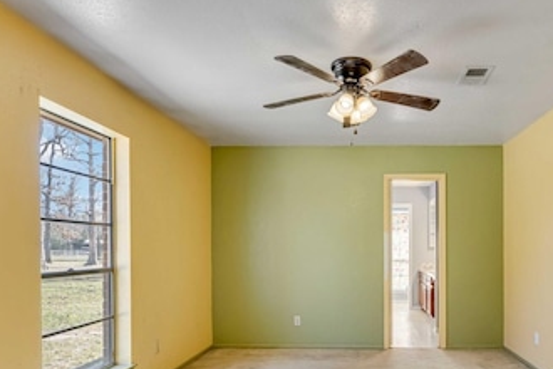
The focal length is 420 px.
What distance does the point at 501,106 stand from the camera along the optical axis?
136 inches

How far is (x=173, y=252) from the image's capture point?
4.32 meters

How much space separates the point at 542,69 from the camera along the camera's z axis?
8.91 ft

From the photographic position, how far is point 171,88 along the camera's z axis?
355 cm

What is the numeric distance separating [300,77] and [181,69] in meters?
0.80

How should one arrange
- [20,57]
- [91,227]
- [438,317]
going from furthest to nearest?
[438,317]
[91,227]
[20,57]

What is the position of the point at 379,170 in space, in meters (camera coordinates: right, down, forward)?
(1.28, -0.16, 4.99)

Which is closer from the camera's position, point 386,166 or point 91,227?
point 91,227

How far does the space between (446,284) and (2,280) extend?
4108 millimetres

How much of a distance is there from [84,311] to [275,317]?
234 centimetres

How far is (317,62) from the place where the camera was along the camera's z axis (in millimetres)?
2828

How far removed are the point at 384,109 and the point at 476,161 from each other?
1829mm

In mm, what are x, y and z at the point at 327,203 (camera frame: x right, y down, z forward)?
(662, 256, 5054)

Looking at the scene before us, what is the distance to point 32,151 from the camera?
2.69 metres

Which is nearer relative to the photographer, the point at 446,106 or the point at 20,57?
the point at 20,57

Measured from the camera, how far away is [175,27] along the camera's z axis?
8.59 ft

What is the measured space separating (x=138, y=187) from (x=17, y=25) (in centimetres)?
139

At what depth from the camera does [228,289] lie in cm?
515

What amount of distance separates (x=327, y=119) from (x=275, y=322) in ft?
8.16

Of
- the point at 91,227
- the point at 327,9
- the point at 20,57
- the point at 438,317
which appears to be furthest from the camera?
the point at 438,317

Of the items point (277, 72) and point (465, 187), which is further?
point (465, 187)

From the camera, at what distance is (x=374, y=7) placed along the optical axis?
2.21 m

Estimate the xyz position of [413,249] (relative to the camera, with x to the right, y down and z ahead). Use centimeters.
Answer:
(297, 138, 845)
